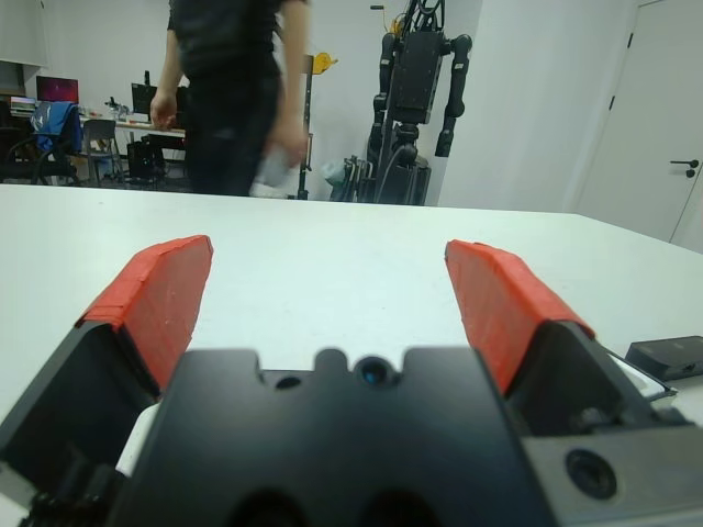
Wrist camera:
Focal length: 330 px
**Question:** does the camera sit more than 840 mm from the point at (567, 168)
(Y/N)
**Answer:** Y

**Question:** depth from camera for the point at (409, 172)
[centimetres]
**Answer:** 131.6 cm

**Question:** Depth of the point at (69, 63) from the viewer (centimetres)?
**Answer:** 258.2 cm

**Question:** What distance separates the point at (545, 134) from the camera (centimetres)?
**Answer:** 190.7 cm

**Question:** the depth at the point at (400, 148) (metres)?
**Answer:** 1.222 m

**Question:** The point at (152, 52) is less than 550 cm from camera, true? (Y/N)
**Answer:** Y

